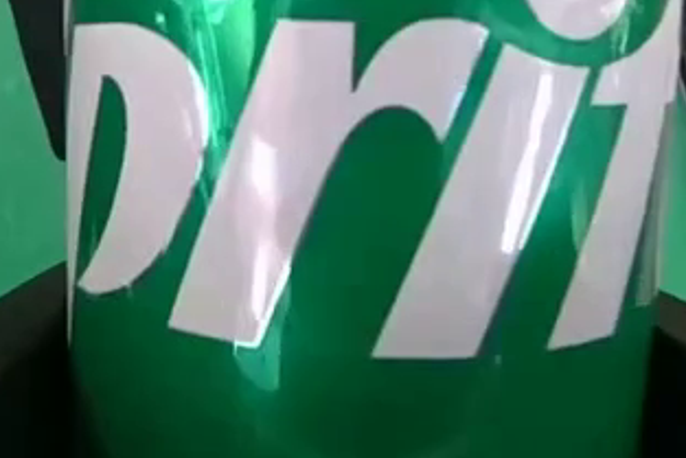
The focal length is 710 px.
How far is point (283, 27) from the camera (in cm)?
6.0
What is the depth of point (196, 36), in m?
0.062
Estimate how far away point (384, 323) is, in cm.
6.1
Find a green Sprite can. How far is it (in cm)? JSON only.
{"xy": [375, 14], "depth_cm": 5.9}
